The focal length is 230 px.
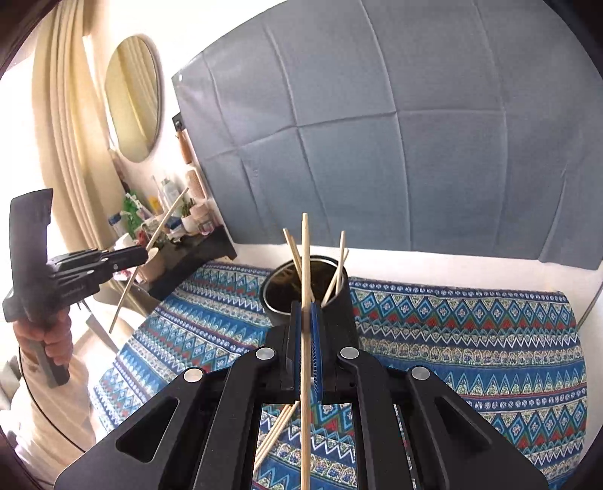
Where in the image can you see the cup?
[323, 305]

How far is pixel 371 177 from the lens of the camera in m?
0.44

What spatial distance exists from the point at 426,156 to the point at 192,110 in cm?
63.2

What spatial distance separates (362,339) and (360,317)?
48mm

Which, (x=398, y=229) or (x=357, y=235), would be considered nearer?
(x=398, y=229)

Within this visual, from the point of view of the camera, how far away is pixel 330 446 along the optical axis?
225mm

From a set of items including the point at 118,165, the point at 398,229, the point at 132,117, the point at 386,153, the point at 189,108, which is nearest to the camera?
the point at 386,153

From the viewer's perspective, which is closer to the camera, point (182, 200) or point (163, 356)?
point (163, 356)

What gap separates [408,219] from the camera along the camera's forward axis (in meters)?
0.45

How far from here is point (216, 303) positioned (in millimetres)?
541

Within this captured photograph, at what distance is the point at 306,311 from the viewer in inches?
4.85

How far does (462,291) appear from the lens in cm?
35.5

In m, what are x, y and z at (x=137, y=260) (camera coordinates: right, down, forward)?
(-0.171, 0.010, 0.199)

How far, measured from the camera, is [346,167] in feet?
1.48

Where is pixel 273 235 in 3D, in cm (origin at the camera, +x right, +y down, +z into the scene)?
(-8.4, -4.7, 68.5)

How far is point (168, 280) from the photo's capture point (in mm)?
612

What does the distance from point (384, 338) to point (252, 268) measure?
0.39 meters

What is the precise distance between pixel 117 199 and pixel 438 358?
136.2 centimetres
